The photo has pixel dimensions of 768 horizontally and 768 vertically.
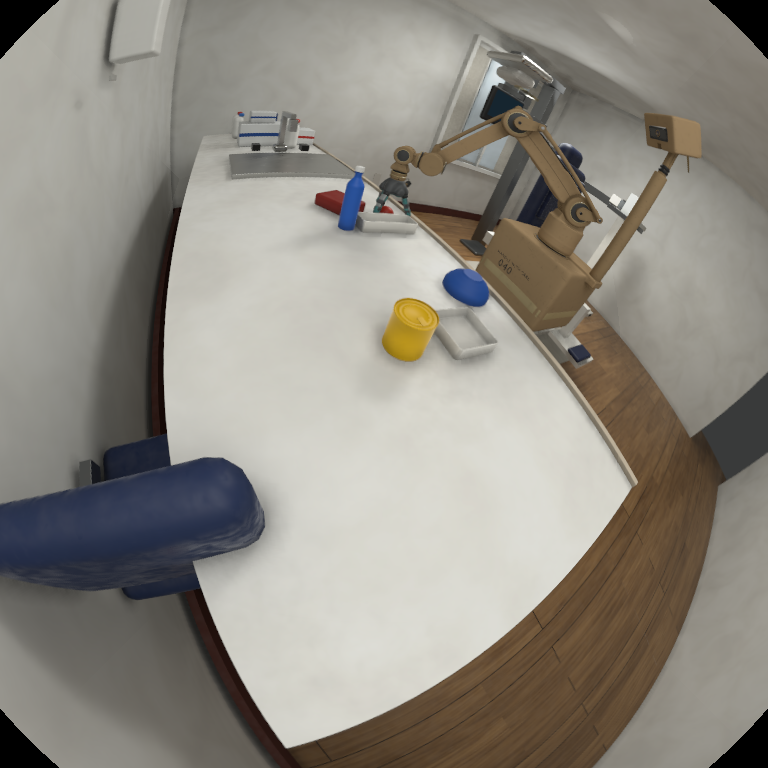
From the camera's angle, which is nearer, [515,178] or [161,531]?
[161,531]

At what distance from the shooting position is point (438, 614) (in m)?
0.330

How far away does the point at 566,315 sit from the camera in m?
1.046

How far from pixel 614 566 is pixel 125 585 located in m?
2.395

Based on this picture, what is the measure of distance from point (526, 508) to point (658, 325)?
4.363 m

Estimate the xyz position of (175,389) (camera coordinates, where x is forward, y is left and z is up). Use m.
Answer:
(0.426, 0.350, -0.009)

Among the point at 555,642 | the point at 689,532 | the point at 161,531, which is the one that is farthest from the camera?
the point at 689,532

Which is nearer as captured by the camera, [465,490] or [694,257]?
[465,490]

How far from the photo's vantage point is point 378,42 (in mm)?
1641

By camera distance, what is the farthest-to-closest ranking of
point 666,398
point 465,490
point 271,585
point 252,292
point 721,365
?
1. point 666,398
2. point 721,365
3. point 252,292
4. point 465,490
5. point 271,585

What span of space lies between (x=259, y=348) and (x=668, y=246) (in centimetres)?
472.7

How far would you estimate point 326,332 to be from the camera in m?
0.592

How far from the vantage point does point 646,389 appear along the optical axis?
283.5cm

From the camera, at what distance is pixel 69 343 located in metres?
0.495

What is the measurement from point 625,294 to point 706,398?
1.890m

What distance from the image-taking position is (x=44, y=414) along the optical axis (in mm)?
349

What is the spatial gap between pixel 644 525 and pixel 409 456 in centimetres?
252.8

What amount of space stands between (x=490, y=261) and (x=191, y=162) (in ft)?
9.979

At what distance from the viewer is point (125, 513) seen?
18.0cm

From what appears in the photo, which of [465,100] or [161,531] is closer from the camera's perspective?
[161,531]

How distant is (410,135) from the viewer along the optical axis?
9.130 ft

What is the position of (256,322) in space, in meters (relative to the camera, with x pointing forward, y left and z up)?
(0.560, 0.254, 0.123)

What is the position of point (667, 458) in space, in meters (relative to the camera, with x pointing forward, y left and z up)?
(2.172, -3.046, -0.801)
